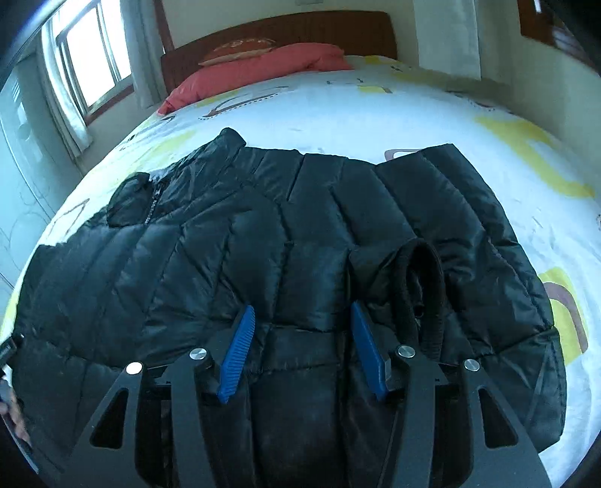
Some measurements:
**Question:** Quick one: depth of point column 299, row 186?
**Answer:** Its depth is about 18 cm.

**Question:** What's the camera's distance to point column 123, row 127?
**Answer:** It's 127 cm away.

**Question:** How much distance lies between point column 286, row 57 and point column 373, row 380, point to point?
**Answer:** They're about 114 cm apart.

